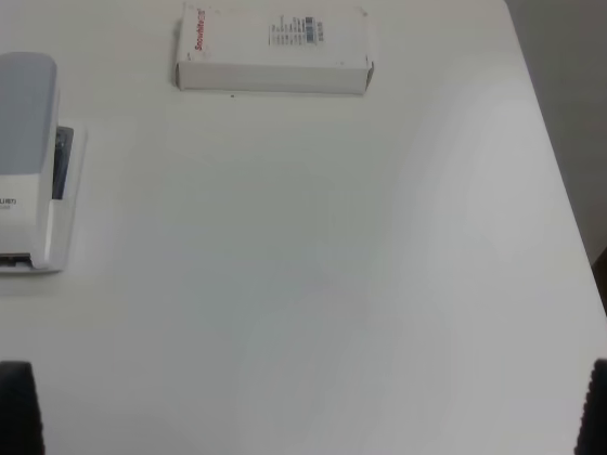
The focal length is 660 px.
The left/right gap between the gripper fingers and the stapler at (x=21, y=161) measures 16.2 centimetres to the left.
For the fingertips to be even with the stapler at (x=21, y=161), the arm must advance 29.0 centimetres.
